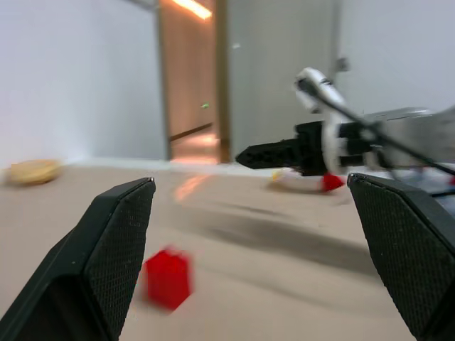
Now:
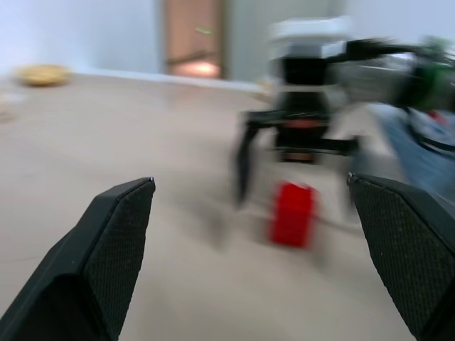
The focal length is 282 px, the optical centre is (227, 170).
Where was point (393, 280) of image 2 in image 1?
on the gripper
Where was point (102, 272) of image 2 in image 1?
on the gripper
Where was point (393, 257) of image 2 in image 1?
on the gripper
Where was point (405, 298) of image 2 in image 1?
on the gripper
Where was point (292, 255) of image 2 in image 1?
out of view
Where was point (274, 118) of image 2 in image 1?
moved
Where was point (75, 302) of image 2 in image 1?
on the gripper
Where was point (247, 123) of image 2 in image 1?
moved
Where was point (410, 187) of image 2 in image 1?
on the gripper
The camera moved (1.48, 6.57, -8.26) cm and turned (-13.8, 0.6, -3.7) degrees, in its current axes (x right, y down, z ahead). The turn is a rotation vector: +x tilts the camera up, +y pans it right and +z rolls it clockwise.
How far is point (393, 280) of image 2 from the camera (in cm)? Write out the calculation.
Same point in image 1: it moves with the camera, so can't triangulate
Depth by eye ≈ 7.5 cm
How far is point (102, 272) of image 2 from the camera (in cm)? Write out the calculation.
Same point in image 1: it moves with the camera, so can't triangulate
Depth by eye ≈ 6.2 cm
